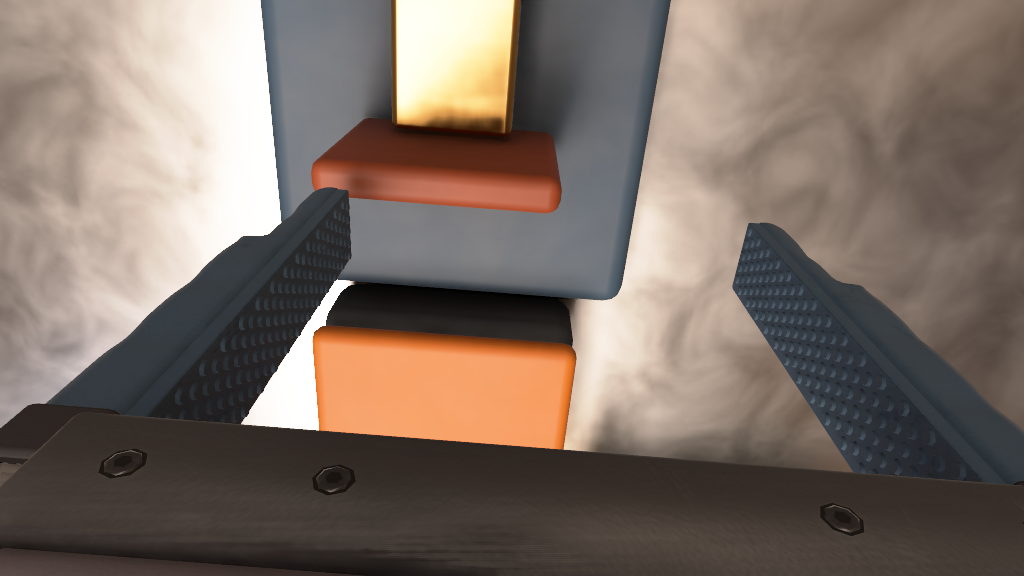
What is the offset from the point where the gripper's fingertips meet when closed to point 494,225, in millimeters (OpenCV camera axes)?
(-20, -15, 104)

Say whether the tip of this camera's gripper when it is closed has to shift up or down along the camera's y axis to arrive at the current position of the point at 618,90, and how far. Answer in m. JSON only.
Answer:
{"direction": "up", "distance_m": 0.073}

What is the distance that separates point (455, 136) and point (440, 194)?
0.053 m

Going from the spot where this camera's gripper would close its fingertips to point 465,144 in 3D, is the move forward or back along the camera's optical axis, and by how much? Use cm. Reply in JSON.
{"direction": "forward", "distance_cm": 4.7}

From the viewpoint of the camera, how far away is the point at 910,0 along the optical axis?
11.40 inches

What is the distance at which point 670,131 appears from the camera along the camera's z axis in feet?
1.046

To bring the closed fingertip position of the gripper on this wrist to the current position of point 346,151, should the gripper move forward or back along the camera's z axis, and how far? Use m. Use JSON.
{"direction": "forward", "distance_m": 0.024}

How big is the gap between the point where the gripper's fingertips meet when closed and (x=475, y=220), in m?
0.109

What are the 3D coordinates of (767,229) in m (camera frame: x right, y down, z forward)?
(0.080, -0.018, 0.195)

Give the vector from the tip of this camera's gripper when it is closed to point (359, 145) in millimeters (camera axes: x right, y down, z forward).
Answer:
(-70, -39, 33)

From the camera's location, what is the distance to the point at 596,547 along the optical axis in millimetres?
66

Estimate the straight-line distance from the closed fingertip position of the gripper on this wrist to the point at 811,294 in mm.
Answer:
84

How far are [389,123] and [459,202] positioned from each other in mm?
77

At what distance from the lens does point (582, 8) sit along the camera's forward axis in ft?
0.876

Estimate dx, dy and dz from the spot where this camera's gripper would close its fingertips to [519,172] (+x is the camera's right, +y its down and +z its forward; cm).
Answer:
(-0.8, -2.5, 1.6)

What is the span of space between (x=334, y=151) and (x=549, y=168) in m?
0.079

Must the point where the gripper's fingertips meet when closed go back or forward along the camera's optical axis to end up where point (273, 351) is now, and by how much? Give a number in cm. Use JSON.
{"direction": "back", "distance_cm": 6.3}

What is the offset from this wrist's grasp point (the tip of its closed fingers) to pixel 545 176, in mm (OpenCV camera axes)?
(1, -24, 15)

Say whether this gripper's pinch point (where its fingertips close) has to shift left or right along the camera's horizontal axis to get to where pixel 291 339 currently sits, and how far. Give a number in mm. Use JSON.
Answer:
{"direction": "left", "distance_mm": 67}

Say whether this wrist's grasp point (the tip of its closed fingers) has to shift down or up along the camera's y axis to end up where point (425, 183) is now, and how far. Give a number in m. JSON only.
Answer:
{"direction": "up", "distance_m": 0.021}
